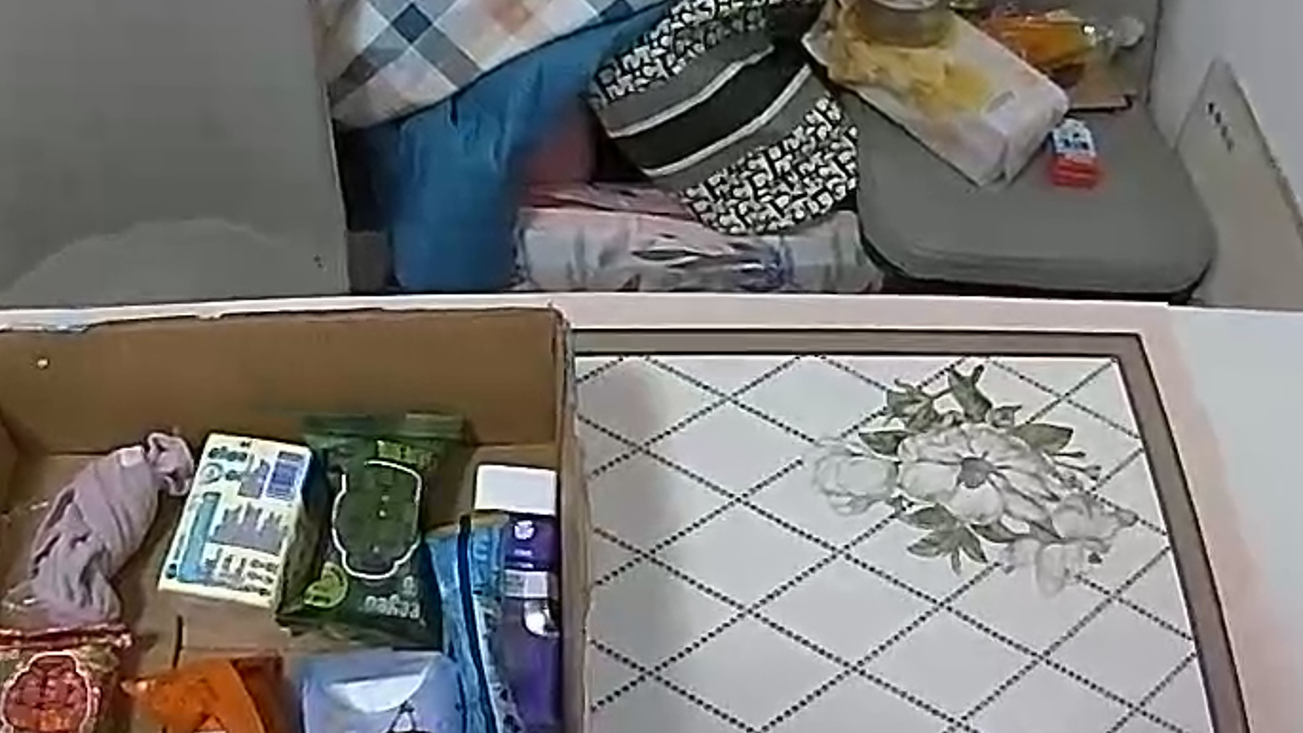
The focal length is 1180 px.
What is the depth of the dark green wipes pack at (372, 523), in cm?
61.1
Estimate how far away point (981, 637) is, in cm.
57.9
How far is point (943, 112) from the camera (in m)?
1.13
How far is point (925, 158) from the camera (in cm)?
117.5
